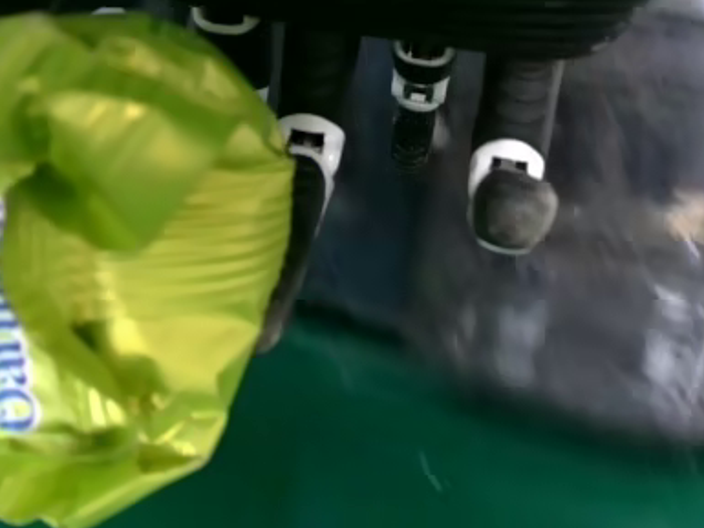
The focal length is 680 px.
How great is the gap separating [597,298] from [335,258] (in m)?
0.087

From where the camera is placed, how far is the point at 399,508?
0.140 m

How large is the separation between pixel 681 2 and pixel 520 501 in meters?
0.128

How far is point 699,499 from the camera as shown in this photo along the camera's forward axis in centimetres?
15.4

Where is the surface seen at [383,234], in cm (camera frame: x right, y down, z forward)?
(1.0, -0.9, 21.3)

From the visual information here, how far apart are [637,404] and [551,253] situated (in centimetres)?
4.7

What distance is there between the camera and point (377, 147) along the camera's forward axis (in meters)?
0.210

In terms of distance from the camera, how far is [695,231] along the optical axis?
6.27 inches

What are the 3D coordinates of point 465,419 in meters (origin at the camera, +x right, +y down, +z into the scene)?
(0.030, 0.043, 0.182)

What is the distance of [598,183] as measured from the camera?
0.543ft

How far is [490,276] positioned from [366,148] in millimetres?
62

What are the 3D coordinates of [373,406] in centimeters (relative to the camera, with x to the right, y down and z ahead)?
(0.6, 3.8, 18.2)

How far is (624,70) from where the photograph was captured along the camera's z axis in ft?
0.524

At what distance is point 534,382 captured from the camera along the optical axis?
0.583 ft

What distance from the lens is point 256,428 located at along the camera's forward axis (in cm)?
16.1

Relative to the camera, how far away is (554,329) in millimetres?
174

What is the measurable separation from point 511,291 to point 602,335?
0.027 metres

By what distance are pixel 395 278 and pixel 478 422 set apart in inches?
2.10
